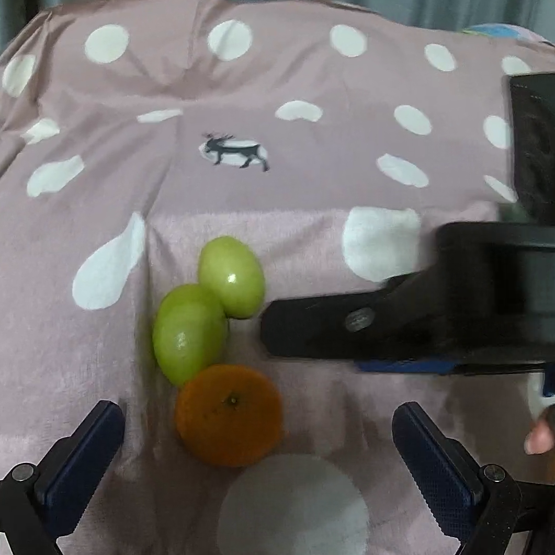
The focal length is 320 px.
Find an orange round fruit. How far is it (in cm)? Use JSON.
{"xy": [228, 412], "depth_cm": 11.0}
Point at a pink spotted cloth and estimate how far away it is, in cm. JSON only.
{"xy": [7, 310], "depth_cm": 15.9}
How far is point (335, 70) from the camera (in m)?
0.396
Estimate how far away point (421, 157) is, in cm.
35.5
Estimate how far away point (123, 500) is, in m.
0.093
